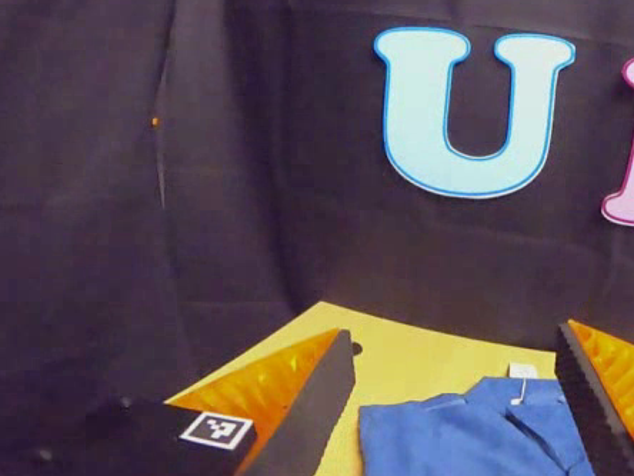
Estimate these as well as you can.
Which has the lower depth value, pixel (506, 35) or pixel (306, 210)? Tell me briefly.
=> In the depth comparison of pixel (506, 35) and pixel (306, 210), the closer one is pixel (506, 35).
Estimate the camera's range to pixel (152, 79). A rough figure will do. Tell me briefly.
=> The z-distance from the camera to pixel (152, 79) is 23 inches.
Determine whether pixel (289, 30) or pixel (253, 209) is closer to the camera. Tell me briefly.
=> Looking at pixel (289, 30) and pixel (253, 209), the camera sits closer to pixel (289, 30).
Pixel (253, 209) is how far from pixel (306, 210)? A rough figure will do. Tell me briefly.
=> Measured point to point, pixel (306, 210) and pixel (253, 209) are 4 inches apart.
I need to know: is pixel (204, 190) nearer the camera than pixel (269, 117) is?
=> No
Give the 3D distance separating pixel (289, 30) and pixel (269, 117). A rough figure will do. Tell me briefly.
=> The estimated distance from pixel (269, 117) to pixel (289, 30) is 4 inches.
